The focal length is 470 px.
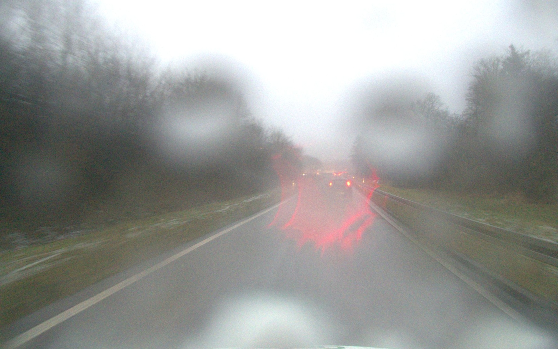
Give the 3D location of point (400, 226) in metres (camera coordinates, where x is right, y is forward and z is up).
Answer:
(3.87, 15.52, -1.74)

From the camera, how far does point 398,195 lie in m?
28.8

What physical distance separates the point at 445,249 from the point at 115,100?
18.0 metres

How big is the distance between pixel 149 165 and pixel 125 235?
14501 millimetres

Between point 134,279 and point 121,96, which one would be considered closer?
point 134,279

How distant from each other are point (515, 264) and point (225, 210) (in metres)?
16.7

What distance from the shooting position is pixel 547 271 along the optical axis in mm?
7382

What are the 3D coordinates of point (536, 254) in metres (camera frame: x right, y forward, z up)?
(3.74, 6.93, -1.17)

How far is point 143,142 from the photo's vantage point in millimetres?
25988

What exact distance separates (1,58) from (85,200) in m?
7.13

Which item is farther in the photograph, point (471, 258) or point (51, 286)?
point (471, 258)

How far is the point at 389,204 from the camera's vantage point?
23.9m

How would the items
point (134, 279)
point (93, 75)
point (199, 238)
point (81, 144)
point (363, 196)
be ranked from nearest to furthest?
point (134, 279)
point (199, 238)
point (81, 144)
point (93, 75)
point (363, 196)

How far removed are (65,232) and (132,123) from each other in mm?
9394

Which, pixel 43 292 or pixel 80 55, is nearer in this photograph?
pixel 43 292

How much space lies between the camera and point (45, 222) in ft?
49.9

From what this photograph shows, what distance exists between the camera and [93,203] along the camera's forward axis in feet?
65.4

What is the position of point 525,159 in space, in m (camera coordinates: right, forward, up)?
(15.04, 29.23, 0.70)

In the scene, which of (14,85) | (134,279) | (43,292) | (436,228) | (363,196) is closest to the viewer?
(43,292)

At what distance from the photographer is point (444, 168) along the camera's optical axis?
2141 inches

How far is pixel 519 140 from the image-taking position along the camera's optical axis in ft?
89.1

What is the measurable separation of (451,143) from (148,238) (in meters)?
48.9

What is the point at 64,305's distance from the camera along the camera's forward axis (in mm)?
5702
